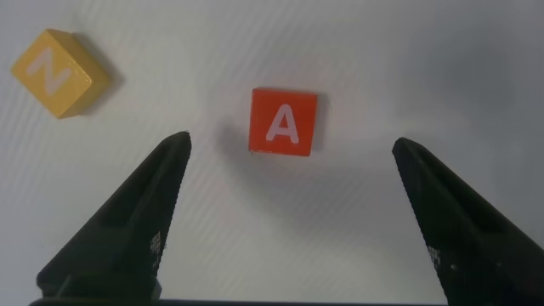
**Distance from camera to the block located at (283, 121): does it exceed 7 centimetres? (yes/no)**
yes

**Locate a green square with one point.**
no green square in this image

**please estimate depth for the point at (472, 247)
Give it in cm. Digits only.**
7.5

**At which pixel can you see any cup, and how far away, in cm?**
no cup in this image

